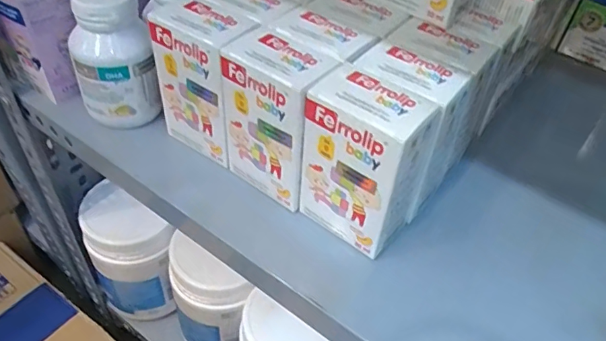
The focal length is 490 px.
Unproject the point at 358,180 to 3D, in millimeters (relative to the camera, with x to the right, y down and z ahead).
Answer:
(29, 5, 255)

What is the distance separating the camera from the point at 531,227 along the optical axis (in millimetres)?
318

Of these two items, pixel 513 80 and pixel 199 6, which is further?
pixel 513 80

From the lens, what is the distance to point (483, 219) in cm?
31.5

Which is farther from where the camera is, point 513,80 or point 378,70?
point 513,80

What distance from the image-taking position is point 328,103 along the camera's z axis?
241mm

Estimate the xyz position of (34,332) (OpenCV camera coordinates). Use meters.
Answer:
(-0.295, 0.177, 0.538)

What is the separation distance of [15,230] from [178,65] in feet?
1.484

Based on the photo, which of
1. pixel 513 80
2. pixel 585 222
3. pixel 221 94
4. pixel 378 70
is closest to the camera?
pixel 378 70

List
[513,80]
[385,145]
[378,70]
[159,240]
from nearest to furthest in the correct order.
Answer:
[385,145]
[378,70]
[513,80]
[159,240]

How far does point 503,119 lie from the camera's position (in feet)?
1.274

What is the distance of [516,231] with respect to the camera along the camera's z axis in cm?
31.3

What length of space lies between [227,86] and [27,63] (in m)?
0.172

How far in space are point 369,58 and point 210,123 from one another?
0.354 ft

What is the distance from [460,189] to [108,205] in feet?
1.119

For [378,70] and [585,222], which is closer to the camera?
[378,70]

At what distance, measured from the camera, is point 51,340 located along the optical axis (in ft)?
1.731

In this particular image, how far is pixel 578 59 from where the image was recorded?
467mm

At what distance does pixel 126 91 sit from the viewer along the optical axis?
0.330 meters

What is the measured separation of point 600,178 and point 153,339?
1.591 feet

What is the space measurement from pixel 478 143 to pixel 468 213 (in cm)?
6.8

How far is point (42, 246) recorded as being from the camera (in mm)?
652

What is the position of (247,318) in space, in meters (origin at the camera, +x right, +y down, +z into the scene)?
(-0.047, 0.126, 0.418)
